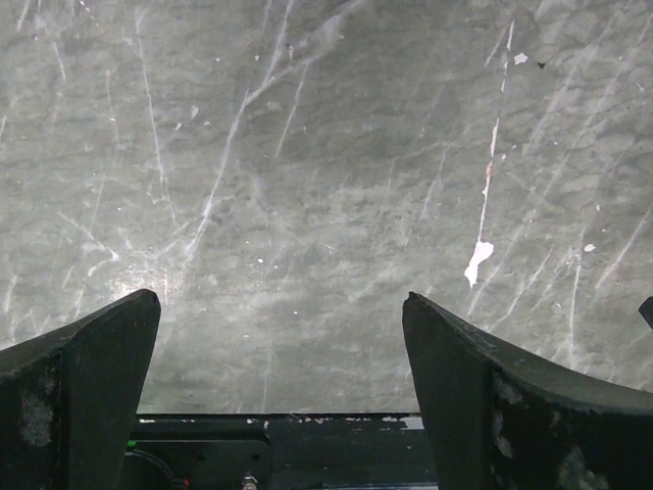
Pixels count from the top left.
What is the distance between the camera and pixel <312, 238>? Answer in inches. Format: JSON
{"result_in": 11.5}
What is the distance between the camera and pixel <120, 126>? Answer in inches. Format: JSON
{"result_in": 10.1}
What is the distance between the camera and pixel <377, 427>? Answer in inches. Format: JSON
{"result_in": 13.3}
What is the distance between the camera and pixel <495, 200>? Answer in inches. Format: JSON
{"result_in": 12.0}
